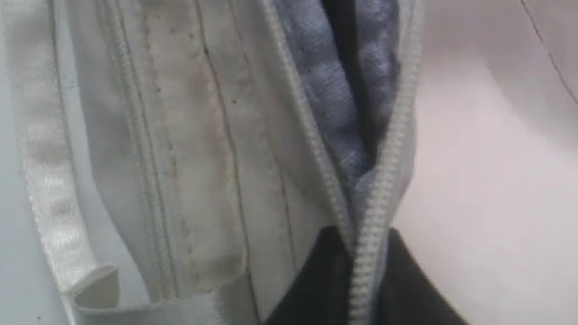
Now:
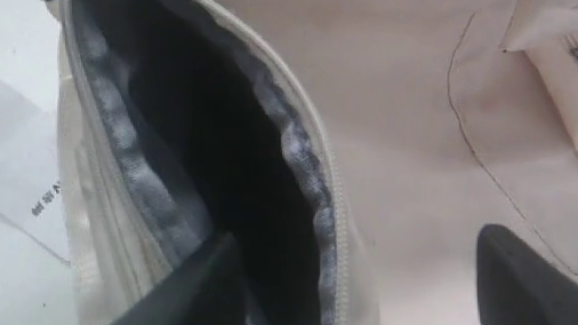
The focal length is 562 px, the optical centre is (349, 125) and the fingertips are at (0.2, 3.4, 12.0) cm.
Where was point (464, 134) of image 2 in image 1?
out of view
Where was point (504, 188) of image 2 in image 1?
[526, 4]
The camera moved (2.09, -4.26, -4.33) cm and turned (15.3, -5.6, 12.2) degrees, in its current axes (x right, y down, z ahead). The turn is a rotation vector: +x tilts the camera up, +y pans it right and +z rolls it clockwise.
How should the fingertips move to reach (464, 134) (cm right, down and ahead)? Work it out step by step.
Match in image 1: out of view, so can't triangulate
Estimated depth ≈ 35.5 cm
Right of the camera = (x - centre x) · depth / focal length = (464 - 349) · 35.5 / 562 = 7.3 cm
Down from the camera = (y - centre y) · depth / focal length = (134 - 125) · 35.5 / 562 = 0.6 cm
Offset = (right, down, depth) - fingertips = (7.3, 0.6, 35.5) - (0.2, 3.4, 12.0) = (7.1, -2.8, 23.5) cm
Between the fingers? no
